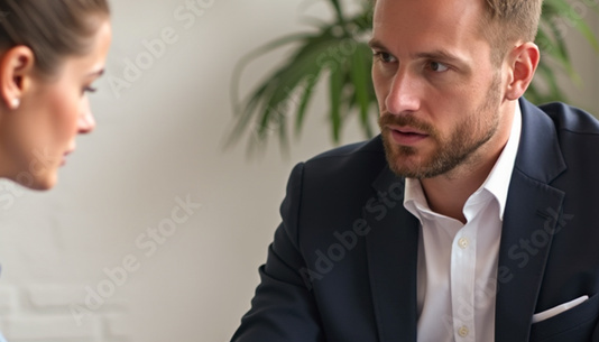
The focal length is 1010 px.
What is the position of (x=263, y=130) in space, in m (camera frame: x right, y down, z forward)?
(-0.09, -0.10, 2.58)

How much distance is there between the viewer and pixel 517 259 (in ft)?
5.13

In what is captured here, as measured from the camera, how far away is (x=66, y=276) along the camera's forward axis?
2.78 meters

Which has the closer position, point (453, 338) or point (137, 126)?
point (453, 338)

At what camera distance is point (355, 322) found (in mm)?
1613

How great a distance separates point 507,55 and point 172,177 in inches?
52.3

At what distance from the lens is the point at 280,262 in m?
1.73

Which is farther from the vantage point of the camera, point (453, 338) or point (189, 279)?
point (189, 279)

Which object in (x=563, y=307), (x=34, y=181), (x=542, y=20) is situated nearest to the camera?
(x=34, y=181)

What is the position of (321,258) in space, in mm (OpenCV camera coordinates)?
(36, 144, 1658)

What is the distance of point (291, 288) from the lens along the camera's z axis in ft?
5.51

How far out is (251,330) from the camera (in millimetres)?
1649

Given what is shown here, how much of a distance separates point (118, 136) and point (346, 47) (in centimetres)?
71

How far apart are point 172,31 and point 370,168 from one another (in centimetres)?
121

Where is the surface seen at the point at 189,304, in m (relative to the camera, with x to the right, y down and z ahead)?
(-0.32, 0.38, 2.85)

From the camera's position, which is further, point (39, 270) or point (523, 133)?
point (39, 270)

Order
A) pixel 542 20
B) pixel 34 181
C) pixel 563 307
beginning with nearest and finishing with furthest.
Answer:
pixel 34 181 → pixel 563 307 → pixel 542 20

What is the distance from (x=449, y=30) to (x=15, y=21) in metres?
0.83

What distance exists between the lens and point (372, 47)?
1690mm

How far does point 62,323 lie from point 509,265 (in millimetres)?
1593

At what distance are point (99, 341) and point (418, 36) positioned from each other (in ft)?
5.12

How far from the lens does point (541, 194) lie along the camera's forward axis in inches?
63.7

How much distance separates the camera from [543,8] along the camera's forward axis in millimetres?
2460
